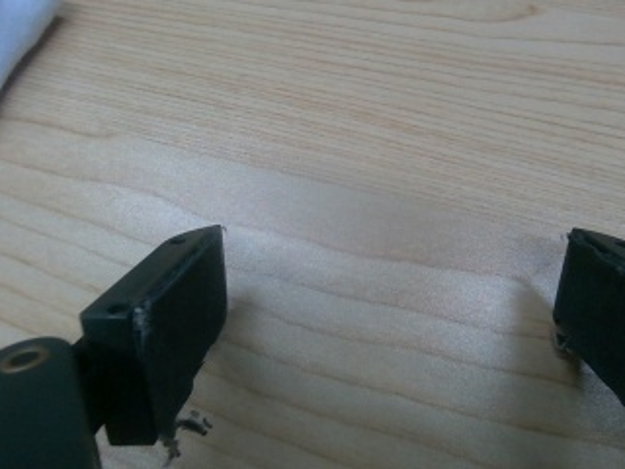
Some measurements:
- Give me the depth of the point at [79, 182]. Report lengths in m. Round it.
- 0.13 metres
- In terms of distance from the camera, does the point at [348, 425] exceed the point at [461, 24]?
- no
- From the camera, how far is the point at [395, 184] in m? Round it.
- 0.12 metres
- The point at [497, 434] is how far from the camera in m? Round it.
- 0.09 metres
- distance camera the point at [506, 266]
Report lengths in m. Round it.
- 0.10 metres
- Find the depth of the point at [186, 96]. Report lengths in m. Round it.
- 0.14 metres
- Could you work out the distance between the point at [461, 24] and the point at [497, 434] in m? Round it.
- 0.13 metres
